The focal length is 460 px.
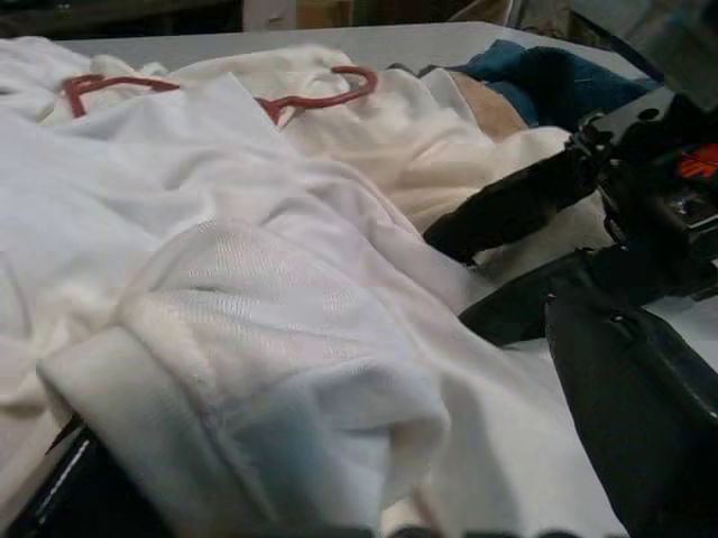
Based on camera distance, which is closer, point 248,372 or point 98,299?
point 248,372

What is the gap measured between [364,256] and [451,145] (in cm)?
13.6

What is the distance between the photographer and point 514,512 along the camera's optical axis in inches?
4.66

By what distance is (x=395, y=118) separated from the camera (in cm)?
29.4

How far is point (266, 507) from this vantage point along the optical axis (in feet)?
0.202

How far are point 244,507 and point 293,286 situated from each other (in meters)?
0.038

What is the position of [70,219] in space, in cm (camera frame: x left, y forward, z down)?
(9.0, 13.8, -1.6)

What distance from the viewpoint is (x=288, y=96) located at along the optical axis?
0.308 metres

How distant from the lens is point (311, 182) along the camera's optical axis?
0.187 m

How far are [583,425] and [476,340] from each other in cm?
7.8

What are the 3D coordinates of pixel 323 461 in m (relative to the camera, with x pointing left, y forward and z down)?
(0.006, 0.065, 0.028)

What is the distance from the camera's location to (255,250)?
0.295ft

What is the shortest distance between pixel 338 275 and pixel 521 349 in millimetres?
98

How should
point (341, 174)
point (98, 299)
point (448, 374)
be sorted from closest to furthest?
1. point (98, 299)
2. point (448, 374)
3. point (341, 174)

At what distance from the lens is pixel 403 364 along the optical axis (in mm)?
82

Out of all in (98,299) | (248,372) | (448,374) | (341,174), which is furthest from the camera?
(341,174)

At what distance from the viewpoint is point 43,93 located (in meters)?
0.322

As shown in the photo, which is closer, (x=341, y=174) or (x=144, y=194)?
(x=144, y=194)

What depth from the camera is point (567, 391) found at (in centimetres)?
8.8

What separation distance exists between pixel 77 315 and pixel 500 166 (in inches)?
8.79

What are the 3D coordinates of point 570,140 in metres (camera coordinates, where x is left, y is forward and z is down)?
(-0.083, 0.181, -0.052)

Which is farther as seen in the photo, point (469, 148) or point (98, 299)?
point (469, 148)
